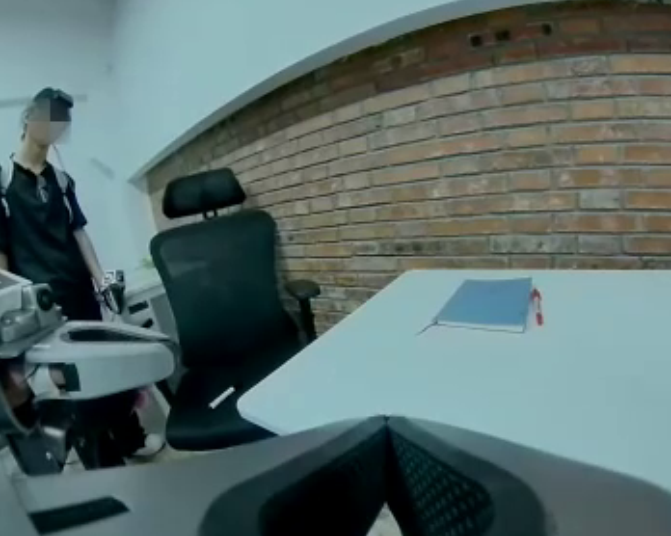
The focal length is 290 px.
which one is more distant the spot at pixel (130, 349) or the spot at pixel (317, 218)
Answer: The spot at pixel (317, 218)
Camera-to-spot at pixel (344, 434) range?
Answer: 9.3 cm
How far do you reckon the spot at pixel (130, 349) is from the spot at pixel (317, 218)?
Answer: 100.1 cm
